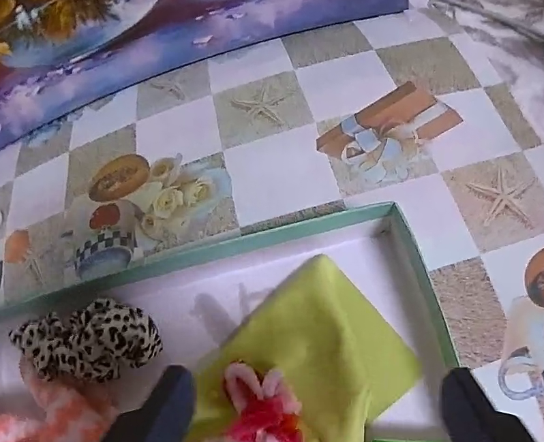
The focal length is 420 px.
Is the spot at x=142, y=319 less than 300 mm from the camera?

yes

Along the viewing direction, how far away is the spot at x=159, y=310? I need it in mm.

241 mm

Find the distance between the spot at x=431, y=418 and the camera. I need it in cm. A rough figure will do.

18 cm

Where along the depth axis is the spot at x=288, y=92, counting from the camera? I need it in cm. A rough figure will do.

30 cm

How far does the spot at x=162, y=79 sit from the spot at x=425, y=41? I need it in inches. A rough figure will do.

9 in

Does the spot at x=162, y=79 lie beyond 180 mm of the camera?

yes

